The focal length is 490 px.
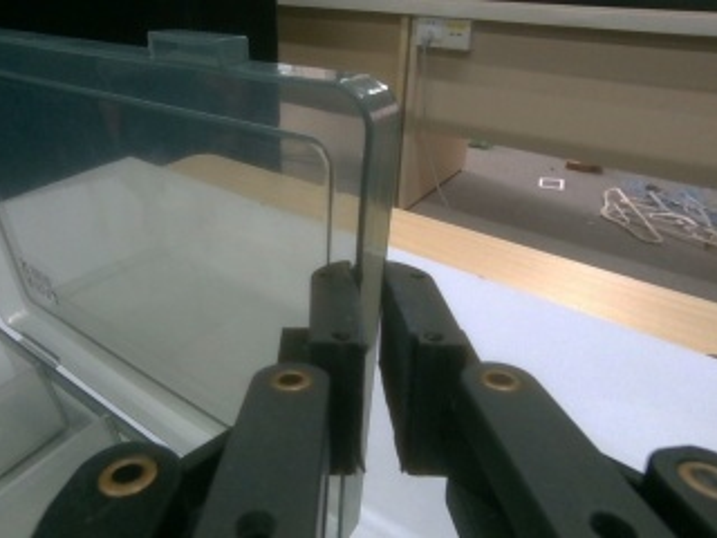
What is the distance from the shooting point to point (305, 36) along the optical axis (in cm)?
163.8

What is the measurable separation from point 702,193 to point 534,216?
754 mm

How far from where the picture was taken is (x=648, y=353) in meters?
0.282

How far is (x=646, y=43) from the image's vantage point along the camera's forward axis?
1.224 metres

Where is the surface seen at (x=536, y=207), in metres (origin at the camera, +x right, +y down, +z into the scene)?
(0.692, -0.241, 1.963)

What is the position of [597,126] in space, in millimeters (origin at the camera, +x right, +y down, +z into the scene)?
(642, -385, 1364)

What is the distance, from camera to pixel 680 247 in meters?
1.724

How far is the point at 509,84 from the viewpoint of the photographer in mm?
1414

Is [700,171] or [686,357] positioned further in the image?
[700,171]

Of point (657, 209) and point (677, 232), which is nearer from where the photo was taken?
point (677, 232)

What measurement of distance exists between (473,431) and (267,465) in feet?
0.092

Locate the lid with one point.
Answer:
[151,258]

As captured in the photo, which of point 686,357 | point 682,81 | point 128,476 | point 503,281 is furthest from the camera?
point 682,81

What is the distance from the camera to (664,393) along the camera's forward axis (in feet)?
0.842

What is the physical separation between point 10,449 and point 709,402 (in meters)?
0.324

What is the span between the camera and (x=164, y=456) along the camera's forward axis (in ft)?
0.189

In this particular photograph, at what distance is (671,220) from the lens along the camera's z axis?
6.122 feet

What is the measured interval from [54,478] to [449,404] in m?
0.156
